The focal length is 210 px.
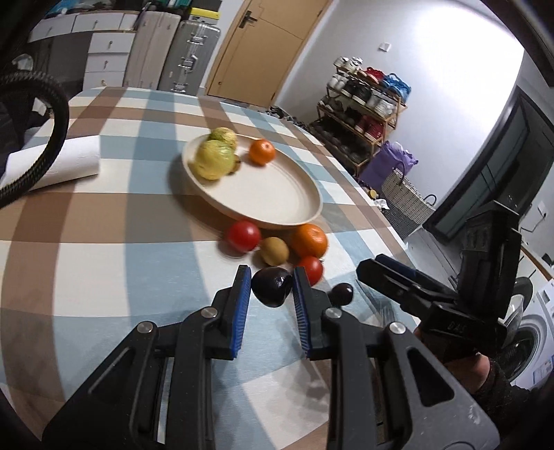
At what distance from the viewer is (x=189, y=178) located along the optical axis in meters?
0.236

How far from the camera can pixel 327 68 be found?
82.43 inches

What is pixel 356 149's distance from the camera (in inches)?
71.16

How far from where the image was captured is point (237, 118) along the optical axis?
20.97 inches

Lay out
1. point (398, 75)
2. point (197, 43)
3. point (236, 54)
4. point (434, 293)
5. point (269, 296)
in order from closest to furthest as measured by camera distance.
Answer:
1. point (269, 296)
2. point (434, 293)
3. point (197, 43)
4. point (398, 75)
5. point (236, 54)

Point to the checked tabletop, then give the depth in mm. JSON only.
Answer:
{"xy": [104, 249], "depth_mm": 153}

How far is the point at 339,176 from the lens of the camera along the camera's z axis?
1.829 ft

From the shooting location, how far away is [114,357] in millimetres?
46

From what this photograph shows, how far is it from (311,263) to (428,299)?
133 millimetres

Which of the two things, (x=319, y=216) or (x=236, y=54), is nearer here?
(x=319, y=216)

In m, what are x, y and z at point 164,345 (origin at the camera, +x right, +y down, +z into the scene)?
(-0.039, 0.047, 0.061)

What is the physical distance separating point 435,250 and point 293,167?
267.4cm

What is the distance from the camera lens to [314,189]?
359mm

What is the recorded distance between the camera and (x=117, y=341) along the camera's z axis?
0.109 m

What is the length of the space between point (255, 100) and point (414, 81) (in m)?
2.015

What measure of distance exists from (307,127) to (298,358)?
7.436ft

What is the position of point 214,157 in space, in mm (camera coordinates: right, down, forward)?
(-71, -76, 254)

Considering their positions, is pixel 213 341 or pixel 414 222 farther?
pixel 414 222
